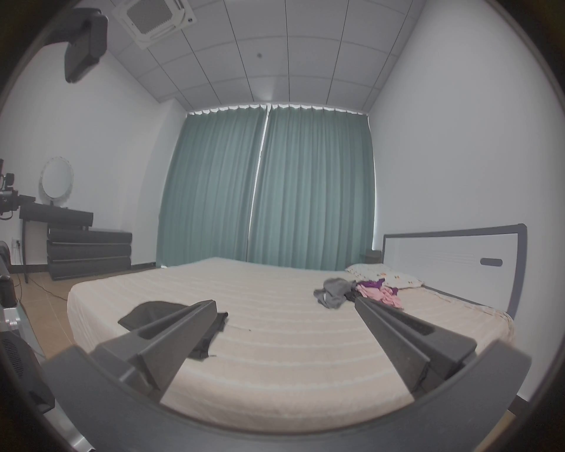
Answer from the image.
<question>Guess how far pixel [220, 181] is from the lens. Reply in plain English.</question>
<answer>The distance from the camera to pixel [220, 181] is 210 cm.</answer>
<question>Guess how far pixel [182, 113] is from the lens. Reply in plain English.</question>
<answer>The distance from the camera to pixel [182, 113] is 213 cm.</answer>
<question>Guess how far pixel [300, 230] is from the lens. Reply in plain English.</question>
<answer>The distance from the camera to pixel [300, 230] is 198 cm.</answer>
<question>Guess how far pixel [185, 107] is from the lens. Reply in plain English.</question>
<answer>The distance from the camera to pixel [185, 107] is 211 cm.</answer>
